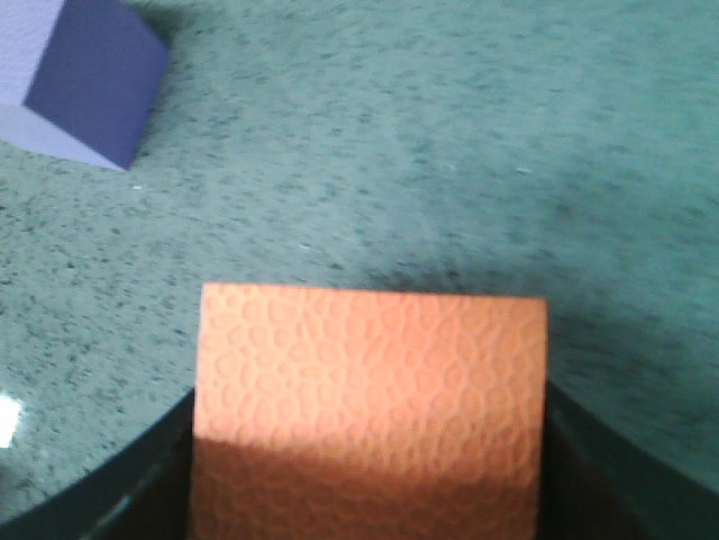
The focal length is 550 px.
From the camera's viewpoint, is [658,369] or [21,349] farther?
[21,349]

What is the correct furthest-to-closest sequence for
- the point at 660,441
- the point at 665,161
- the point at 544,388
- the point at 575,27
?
the point at 575,27 > the point at 665,161 > the point at 660,441 > the point at 544,388

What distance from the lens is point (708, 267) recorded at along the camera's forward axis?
18.4 centimetres

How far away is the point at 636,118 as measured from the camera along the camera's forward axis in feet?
0.662

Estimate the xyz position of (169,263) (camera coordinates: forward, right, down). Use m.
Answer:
(0.227, -0.077, 0.003)

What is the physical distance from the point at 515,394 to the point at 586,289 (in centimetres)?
12.1

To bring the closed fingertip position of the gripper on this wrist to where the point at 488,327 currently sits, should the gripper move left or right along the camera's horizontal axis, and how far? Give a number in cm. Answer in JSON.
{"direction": "right", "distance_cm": 1.7}

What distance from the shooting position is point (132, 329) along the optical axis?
0.733 feet

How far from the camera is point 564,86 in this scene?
0.211 meters

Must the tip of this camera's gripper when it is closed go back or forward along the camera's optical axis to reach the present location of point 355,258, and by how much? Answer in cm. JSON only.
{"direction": "forward", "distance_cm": 9.5}

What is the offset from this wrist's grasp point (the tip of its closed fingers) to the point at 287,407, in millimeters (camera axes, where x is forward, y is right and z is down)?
(-32, -14, -9)

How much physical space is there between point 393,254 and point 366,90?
71mm

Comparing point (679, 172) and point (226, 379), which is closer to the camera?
point (226, 379)

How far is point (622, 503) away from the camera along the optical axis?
65mm

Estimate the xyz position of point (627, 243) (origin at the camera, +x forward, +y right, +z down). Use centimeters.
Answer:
(19.2, 9.3, -0.5)

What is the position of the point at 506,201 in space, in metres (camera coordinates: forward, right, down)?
(0.204, 0.055, -0.020)

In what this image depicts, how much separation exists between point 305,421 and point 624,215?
0.507ft

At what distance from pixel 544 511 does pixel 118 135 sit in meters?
0.214

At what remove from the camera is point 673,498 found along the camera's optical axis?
0.065 metres

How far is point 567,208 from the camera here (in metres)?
0.199

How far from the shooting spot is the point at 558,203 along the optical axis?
20.0cm

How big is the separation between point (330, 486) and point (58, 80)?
0.173m

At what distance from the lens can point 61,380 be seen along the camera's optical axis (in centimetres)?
22.4

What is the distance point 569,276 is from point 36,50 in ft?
0.641

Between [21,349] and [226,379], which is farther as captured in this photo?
[21,349]

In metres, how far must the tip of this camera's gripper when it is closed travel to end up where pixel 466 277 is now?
0.095

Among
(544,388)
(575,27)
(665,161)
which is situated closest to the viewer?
(544,388)
